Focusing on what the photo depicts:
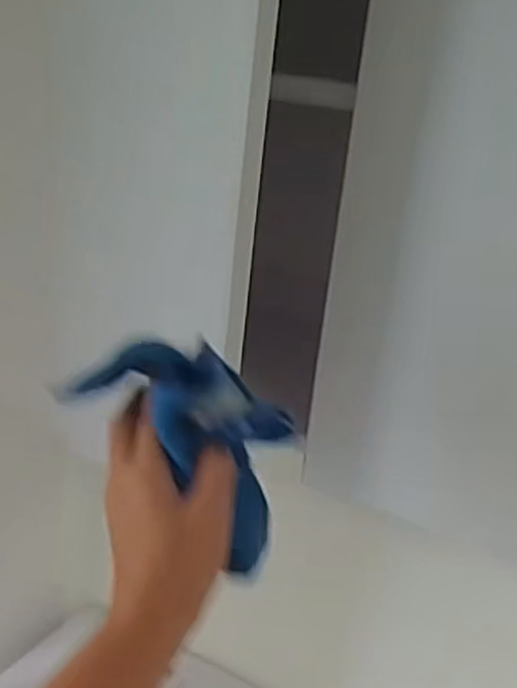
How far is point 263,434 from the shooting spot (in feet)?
1.38

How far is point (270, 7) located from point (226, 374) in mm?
216

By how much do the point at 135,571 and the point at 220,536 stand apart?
0.05m

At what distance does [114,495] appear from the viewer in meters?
0.42

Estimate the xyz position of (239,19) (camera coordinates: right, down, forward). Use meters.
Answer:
(-0.020, -0.377, 0.931)

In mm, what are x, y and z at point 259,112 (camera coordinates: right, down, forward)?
(1, -139, 479)

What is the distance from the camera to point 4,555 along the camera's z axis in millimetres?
1060

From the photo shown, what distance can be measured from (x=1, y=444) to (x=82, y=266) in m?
0.26

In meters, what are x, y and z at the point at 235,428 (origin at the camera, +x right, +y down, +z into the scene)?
(-0.012, 0.046, 0.412)

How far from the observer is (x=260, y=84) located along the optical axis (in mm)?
475

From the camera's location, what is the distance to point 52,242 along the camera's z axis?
1.00 meters

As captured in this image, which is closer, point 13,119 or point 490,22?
point 490,22

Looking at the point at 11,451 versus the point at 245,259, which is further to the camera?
the point at 11,451

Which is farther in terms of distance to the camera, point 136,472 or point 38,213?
point 38,213

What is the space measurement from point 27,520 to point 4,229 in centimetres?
40.3

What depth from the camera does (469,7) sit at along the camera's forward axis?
2.190 ft

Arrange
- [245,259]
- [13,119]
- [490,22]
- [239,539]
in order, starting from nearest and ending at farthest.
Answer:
[239,539], [245,259], [490,22], [13,119]

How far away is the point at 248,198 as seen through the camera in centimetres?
49.2

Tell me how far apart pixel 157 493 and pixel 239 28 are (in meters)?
0.69

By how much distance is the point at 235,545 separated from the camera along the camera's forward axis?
0.41 metres

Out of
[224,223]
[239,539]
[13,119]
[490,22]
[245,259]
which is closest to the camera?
[239,539]

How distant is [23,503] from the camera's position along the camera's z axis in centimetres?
106.7
